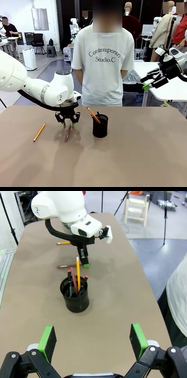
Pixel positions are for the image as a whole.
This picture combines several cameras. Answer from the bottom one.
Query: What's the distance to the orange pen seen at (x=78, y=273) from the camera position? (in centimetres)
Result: Around 42.2 centimetres
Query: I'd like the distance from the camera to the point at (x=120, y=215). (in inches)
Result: Around 106.1 inches
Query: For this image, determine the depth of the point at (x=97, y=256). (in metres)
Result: Around 0.627 metres
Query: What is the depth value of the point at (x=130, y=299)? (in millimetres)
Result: Around 494 millimetres
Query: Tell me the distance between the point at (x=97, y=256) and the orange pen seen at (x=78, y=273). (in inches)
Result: Around 9.2 inches
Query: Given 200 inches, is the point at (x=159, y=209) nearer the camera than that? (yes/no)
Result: Yes
